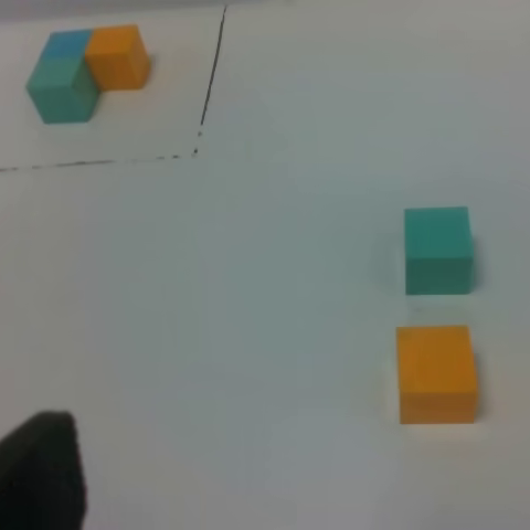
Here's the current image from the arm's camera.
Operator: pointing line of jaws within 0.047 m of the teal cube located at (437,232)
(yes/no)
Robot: no
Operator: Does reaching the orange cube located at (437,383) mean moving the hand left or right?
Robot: right
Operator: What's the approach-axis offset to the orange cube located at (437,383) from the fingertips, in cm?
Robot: roughly 19.3 cm
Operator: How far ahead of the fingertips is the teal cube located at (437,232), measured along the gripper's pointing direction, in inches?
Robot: roughly 10.9 in
